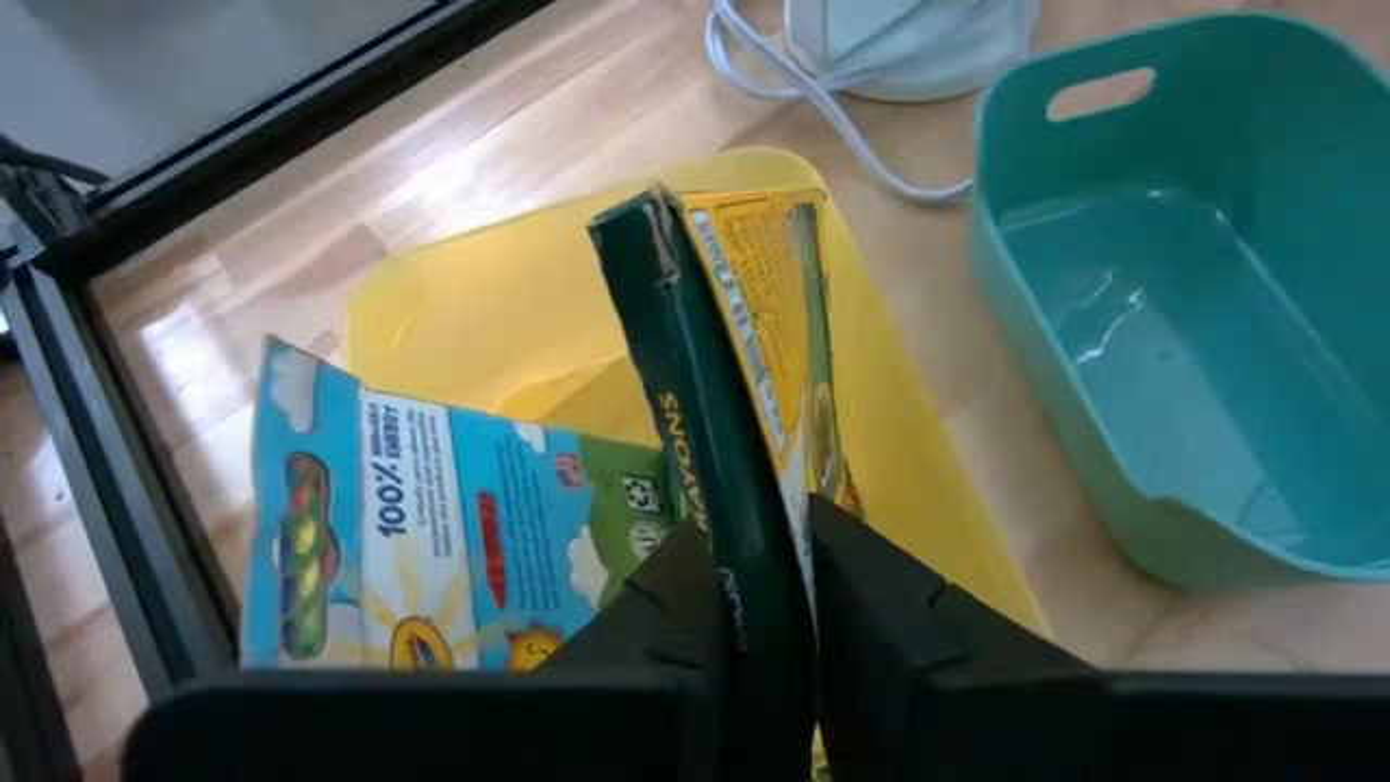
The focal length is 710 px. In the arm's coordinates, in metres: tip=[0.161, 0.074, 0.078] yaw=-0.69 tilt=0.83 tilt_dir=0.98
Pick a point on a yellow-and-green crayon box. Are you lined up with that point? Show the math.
Yellow-and-green crayon box: pixel (728, 372)
Going straight down, the gripper lands at: (766, 520)
Offset right in the image ≈ -0.002 m
Offset up in the image ≈ 0.002 m
Image right, in the arm's axes = (cos(yaw), sin(yaw)) = (cos(-0.69), sin(-0.69)) = (0.771, -0.637)
Image up, in the arm's axes = (-sin(yaw), cos(yaw)) = (0.637, 0.771)
Move = offset right * image right + offset up * image up = -0.002 * (0.771, -0.637) + 0.002 * (0.637, 0.771) = (0.000, 0.003) m
New position = tip + move = (0.161, 0.074) + (0.000, 0.003) = (0.161, 0.077) m
Distance to move = sqrt(0.000^2 + 0.003^2) = 0.003 m
Lined up (within 0.02 m)? 0.003 < 0.02, so yes
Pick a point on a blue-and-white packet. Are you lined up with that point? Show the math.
Blue-and-white packet: pixel (413, 541)
Going straight down, the gripper lands at: (766, 520)
Offset right in the image ≈ -0.068 m
Offset up in the image ≈ 0.004 m
Image right, in the arm's axes = (cos(yaw), sin(yaw)) = (cos(-0.69), sin(-0.69)) = (0.771, -0.637)
Image up, in the arm's axes = (-sin(yaw), cos(yaw)) = (0.637, 0.771)
Move = offset right * image right + offset up * image up = -0.068 * (0.771, -0.637) + 0.004 * (0.637, 0.771) = (-0.050, 0.046) m
New position = tip + move = (0.161, 0.074) + (-0.050, 0.046) = (0.111, 0.120) m
Distance to move = sqrt((-0.050)^2 + 0.046^2) = 0.068 m
Lined up (within 0.02 m)? 0.068 >= 0.02, so no
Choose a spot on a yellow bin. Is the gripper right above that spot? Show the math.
Yellow bin: pixel (500, 326)
Going straight down, the gripper lands at: (766, 520)
Offset right in the image ≈ -0.091 m
Offset up in the image ≈ 0.100 m
Image right, in the arm's axes = (cos(yaw), sin(yaw)) = (cos(-0.69), sin(-0.69)) = (0.771, -0.637)
Image up, in the arm's axes = (-sin(yaw), cos(yaw)) = (0.637, 0.771)
Move = offset right * image right + offset up * image up = -0.091 * (0.771, -0.637) + 0.100 * (0.637, 0.771) = (-0.006, 0.135) m
New position = tip + move = (0.161, 0.074) + (-0.006, 0.135) = (0.155, 0.209) m
Distance to move = sqrt((-0.006)^2 + 0.135^2) = 0.135 m
Lined up (within 0.02 m)? 0.135 >= 0.02, so no
